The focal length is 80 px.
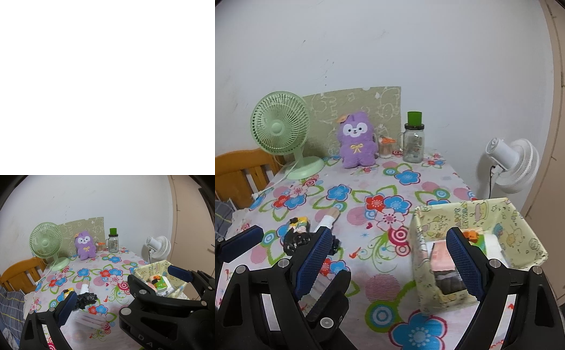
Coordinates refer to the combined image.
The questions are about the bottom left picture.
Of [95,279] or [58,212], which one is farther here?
[58,212]

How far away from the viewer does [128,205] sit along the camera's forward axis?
1.922ft

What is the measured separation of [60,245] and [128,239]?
2.068ft

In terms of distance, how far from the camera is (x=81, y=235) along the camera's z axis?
56.7cm

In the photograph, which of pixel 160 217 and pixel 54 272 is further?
pixel 160 217

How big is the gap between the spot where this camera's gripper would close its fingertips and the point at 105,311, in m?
0.166

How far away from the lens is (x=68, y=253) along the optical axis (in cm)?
63.8

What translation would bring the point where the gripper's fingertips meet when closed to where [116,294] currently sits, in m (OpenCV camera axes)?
(0.031, 0.064, 0.185)

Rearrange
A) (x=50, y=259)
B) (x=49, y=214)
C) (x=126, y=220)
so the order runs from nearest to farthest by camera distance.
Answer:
1. (x=49, y=214)
2. (x=50, y=259)
3. (x=126, y=220)

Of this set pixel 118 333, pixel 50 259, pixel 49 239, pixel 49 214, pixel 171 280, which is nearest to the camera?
pixel 118 333

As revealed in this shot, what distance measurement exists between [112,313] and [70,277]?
297 mm

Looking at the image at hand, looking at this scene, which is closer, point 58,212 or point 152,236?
point 58,212

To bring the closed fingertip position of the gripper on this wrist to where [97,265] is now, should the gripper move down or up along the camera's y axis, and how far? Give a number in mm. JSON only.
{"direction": "up", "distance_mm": 57}

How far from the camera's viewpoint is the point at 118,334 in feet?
0.607

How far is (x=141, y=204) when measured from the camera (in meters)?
0.609

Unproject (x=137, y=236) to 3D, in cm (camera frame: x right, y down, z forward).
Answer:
(31.7, -34.4, 80.2)

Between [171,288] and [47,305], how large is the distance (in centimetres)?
54.6

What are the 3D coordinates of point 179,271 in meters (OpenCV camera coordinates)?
(0.123, 0.004, 0.105)

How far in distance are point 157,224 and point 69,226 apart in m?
0.987

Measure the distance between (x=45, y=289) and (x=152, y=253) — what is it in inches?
37.71

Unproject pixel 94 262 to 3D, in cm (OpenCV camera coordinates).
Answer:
(-8.8, -4.1, 52.9)

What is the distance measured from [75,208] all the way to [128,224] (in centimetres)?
50.2

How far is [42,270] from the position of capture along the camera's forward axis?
0.557 metres

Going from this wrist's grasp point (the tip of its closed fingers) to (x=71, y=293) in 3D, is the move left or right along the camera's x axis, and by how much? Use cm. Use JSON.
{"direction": "left", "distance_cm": 5.0}

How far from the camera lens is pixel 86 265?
0.508 metres

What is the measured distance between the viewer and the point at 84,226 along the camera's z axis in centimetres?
58.2

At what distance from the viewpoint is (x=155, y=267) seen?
30.7 cm
